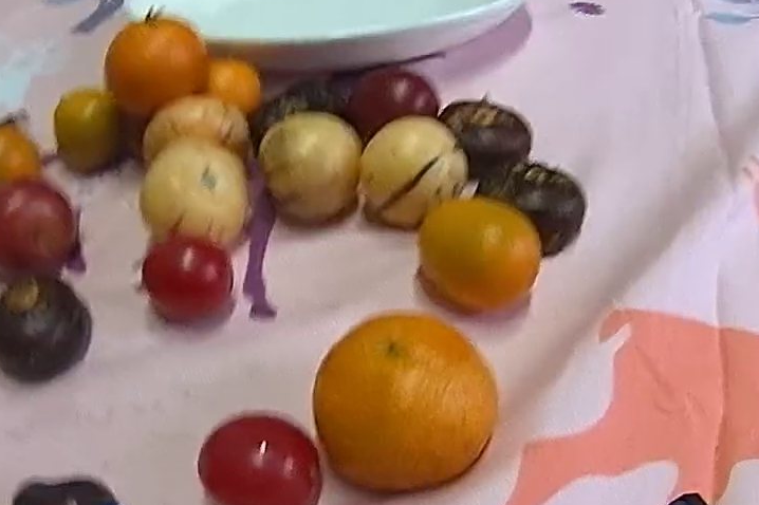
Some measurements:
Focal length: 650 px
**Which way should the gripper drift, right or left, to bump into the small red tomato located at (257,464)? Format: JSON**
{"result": "left"}

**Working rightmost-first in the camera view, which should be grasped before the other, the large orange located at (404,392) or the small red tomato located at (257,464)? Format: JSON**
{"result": "the large orange"}

